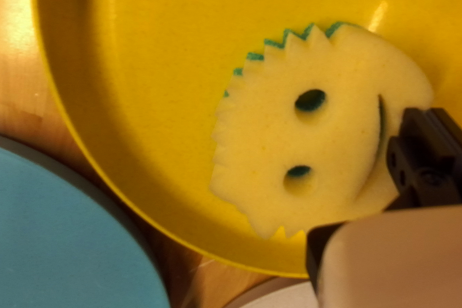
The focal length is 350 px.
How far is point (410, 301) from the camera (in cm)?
6.2
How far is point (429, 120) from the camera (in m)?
0.14
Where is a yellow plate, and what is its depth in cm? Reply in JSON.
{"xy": [149, 30], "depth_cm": 16.4}
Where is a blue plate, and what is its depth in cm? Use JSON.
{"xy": [62, 266], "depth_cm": 21.7}
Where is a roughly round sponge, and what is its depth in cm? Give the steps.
Location: (318, 95)
Endpoints: (277, 228), (354, 25)
Apparent size = √((354 − 277)² + (228 − 25)²) = 217 px
Physical size ≈ 10.1 cm
Distance from the camera = focal length × physical size ÷ apparent size = 350 × 10.1 ÷ 217 = 16.3 cm
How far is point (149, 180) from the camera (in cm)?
18.7
